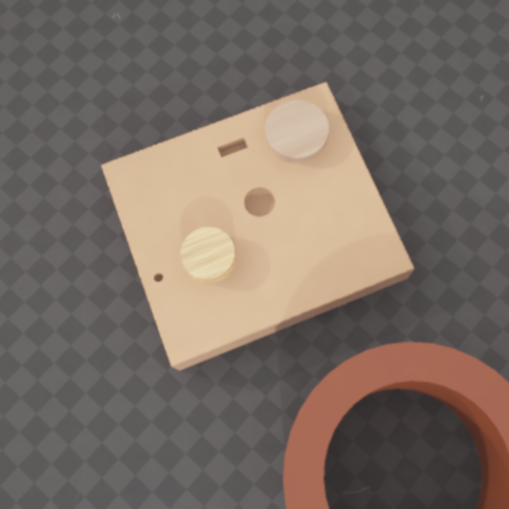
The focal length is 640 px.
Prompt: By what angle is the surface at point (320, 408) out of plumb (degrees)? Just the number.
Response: 90

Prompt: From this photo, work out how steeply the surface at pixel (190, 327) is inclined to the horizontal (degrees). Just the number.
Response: 0

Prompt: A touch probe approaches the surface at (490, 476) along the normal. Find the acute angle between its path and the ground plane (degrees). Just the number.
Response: 0

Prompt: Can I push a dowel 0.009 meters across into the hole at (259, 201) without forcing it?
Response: yes

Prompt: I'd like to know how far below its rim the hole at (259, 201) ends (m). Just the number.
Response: 0.007

